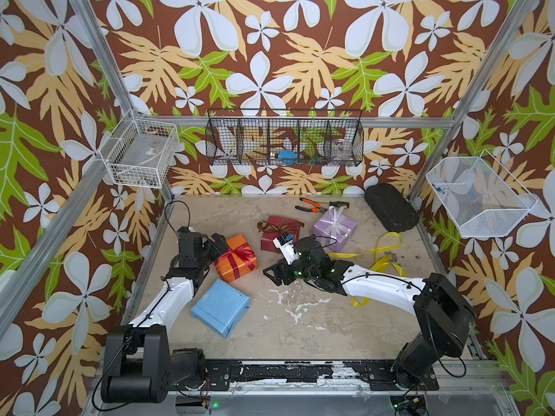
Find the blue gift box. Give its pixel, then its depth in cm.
(220, 307), 82.3 cm
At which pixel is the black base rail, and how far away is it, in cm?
(269, 375), 76.4 cm
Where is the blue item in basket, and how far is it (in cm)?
(287, 156), 96.1 cm
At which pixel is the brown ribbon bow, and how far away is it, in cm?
(263, 225), 102.1 cm
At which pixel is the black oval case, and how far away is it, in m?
(387, 203), 1.132 m
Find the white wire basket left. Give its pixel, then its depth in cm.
(139, 152), 87.0 cm
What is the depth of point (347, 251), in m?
1.04
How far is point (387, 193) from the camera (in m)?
1.17
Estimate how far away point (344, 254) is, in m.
1.03
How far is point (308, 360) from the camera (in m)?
0.79
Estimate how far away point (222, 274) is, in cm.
89.9
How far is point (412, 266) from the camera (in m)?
1.00
